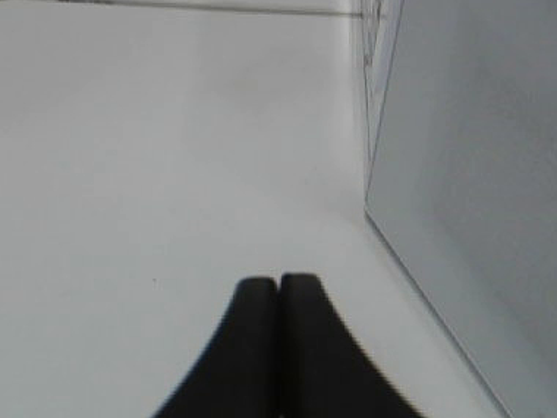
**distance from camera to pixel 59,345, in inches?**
About 17.9 in.

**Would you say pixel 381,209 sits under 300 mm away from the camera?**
No.

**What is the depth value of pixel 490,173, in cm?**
About 36.5 cm.

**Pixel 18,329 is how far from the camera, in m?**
About 0.461 m.

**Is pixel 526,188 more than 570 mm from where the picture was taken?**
No.

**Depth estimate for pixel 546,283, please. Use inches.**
About 13.8 in.

